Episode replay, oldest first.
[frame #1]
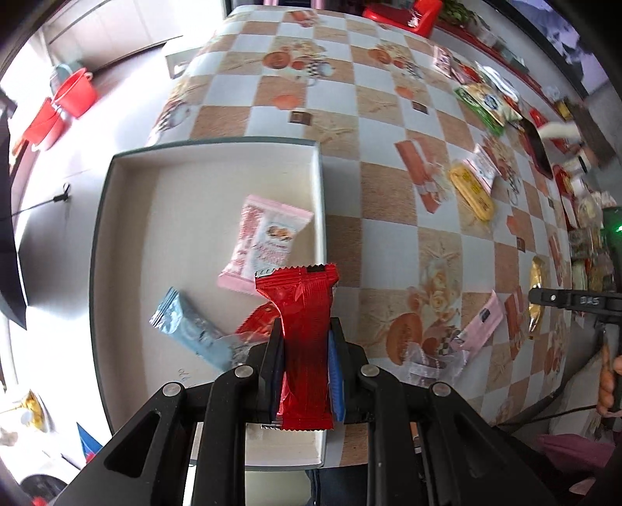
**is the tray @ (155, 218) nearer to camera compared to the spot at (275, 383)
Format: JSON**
{"answer": false}

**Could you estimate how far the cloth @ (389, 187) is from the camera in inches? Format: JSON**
{"answer_in": 9.2}

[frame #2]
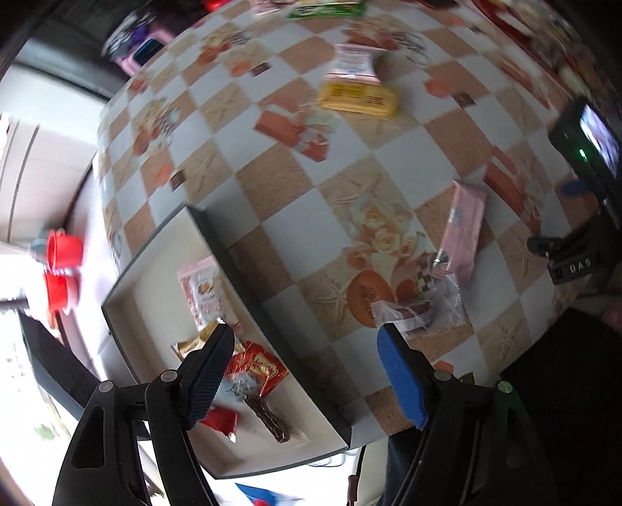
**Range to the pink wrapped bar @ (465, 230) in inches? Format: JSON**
{"answer_in": 6.8}

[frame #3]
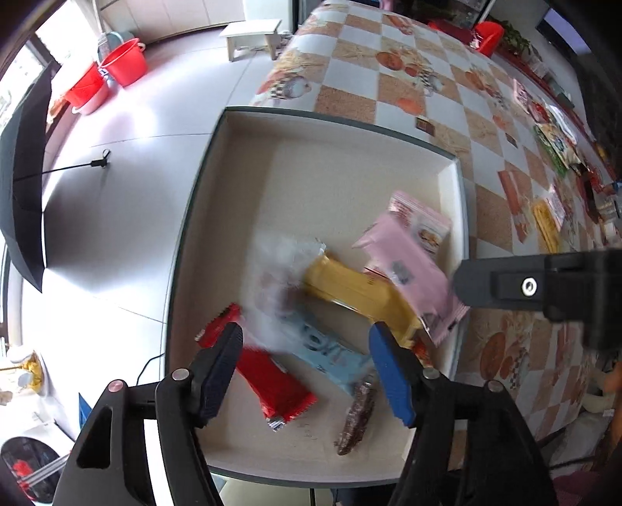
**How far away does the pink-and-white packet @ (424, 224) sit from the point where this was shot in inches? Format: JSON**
{"answer_in": 6.8}

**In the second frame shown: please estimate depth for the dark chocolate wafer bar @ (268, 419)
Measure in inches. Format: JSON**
{"answer_in": 8.2}

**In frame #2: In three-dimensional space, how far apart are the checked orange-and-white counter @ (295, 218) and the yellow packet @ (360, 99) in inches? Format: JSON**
{"answer_in": 5.4}

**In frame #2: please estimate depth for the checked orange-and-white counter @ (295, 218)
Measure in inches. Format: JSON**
{"answer_in": 8.7}

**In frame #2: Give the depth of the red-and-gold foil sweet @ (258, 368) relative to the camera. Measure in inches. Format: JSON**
{"answer_in": 7.8}

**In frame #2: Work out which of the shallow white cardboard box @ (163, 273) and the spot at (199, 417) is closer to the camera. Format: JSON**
{"answer": "spot at (199, 417)"}

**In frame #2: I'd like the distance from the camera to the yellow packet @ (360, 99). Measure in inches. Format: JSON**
{"answer_in": 7.5}

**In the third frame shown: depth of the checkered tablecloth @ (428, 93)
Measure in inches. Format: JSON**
{"answer_in": 8.7}

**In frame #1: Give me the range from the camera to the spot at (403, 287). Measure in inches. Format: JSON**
{"answer_in": 8.7}

